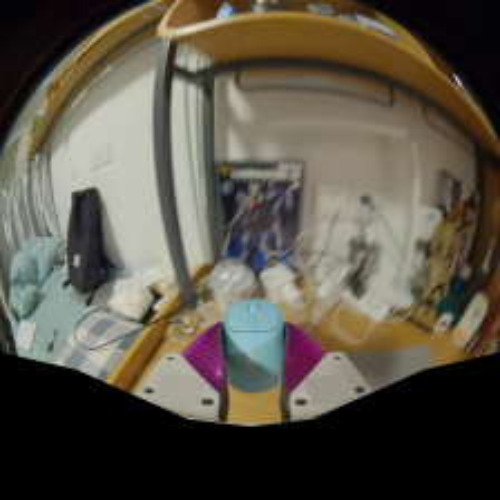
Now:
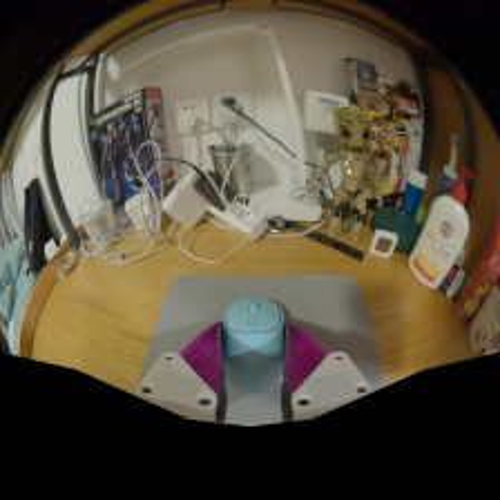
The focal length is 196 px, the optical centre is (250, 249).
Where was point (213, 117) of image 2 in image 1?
[349, 208]
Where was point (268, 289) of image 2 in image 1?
[395, 359]
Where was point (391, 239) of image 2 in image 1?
[447, 320]
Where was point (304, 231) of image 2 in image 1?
[404, 316]
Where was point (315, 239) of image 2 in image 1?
[411, 322]
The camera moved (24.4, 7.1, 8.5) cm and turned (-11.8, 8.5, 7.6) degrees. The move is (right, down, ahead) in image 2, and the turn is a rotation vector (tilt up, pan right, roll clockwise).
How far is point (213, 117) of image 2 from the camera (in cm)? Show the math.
In image 1: (349, 208)
Lens distortion: too large to triangulate
Depth by eye ≈ 34.6 cm
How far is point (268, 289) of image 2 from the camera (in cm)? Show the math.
In image 1: (395, 359)
Lens distortion: too large to triangulate
Depth by eye ≈ 24.5 cm
